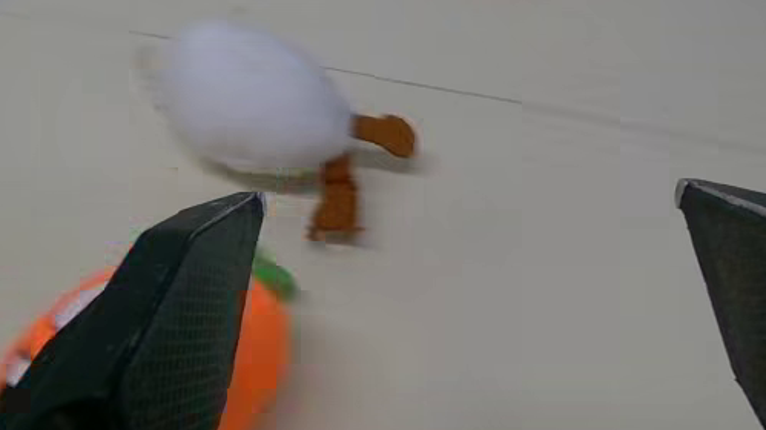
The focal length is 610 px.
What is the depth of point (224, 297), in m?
0.08
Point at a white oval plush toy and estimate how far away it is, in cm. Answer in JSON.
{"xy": [247, 100], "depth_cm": 23.5}
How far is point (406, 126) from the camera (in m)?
0.27
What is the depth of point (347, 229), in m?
0.23
